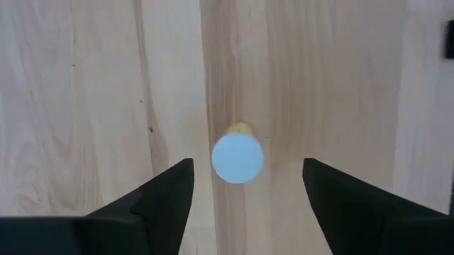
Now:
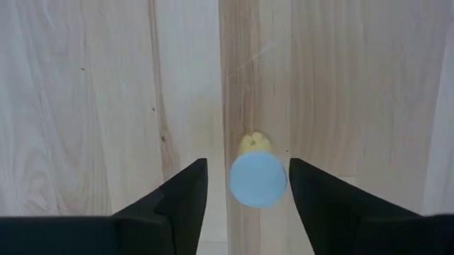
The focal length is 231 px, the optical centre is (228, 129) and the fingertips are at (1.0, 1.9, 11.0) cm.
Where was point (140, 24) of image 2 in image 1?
[127, 22]
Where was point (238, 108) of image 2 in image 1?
[221, 99]
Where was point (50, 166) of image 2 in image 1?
[41, 160]
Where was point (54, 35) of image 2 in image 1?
[45, 34]
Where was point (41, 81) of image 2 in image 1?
[33, 77]
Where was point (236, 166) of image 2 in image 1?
[218, 146]
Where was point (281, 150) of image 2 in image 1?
[262, 137]
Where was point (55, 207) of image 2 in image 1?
[47, 200]
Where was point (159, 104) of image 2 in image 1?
[147, 97]
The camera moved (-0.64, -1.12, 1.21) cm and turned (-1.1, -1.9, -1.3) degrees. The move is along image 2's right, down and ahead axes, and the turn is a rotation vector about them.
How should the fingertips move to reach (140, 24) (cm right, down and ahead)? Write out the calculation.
Match in image 1: (127, 22)
Lens distortion: small
With the camera's turn undone = (127, 22) rotated by (1.1, 1.9, 1.3) degrees = (138, 16)
Disparity in y = 16 − 24 = -8 px, too small to triangulate
Estimated depth ≈ 15.6 cm
Right of the camera = (x − centre x) × depth ÷ focal length = (140 − 228) × 15.6 ÷ 231 = -5.9 cm
Down from the camera = (y − centre y) × depth ÷ focal length = (24 − 129) × 15.6 ÷ 231 = -7.1 cm
Offset = (right, down, depth) − fingertips = (-5.9, -7.1, 15.6) − (1.0, 1.9, 11.0) = (-6.9, -9.0, 4.6) cm
Between the fingers? no
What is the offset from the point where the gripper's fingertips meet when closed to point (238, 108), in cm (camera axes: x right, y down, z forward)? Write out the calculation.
Match in image 1: (221, 99)
Lens distortion: small
With the camera's turn undone = (221, 99) rotated by (1.1, 1.9, 1.3) degrees = (229, 94)
Disparity in y = 94 − 108 = -14 px
Pixels from centre = 94 − 129 = -35 px
Depth = (focal length × move down − pixels from centre × move ahead) ÷ disparity = (231 × (-1.12) − (-35) × 1.21) ÷ (-14) = (-258.72 − (-42.35)) ÷ (-14) = -216.37 ÷ (-14) = 15.5 cm
Right of the camera = (x − centre x) × depth ÷ focal length = (238 − 228) × 15.5 ÷ 231 = 0.7 cm
Down from the camera = (y − centre y) × depth ÷ focal length = (108 − 129) × 15.5 ÷ 231 = -1.4 cm
Offset = (right, down, depth) − fingertips = (0.7, -1.4, 15.5) − (1.0, 1.9, 11.0) = (-0.3, -3.3, 4.5) cm
Between the fingers? no
